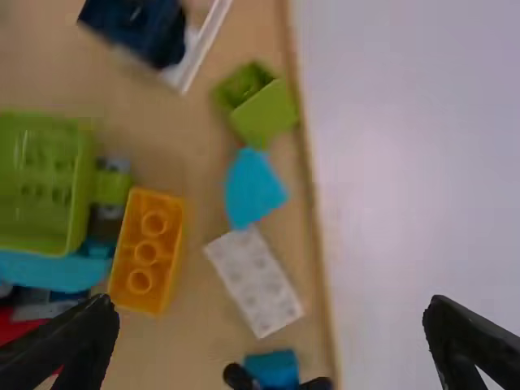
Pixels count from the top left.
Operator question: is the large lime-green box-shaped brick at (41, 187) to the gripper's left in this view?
Yes.

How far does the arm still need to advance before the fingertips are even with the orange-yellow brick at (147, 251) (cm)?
6.9

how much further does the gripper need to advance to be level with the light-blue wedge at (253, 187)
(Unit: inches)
3.1

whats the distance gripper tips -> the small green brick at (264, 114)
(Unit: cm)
10.5

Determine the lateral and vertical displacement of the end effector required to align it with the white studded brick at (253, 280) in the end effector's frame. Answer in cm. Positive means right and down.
[-0.8, 5.4]

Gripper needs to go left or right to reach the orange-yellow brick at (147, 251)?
left

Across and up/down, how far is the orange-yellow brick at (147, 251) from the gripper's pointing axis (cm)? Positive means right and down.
[-6.4, 2.7]

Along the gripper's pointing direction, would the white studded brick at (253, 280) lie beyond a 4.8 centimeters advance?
Yes.

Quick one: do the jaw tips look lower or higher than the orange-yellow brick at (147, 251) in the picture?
Lower.

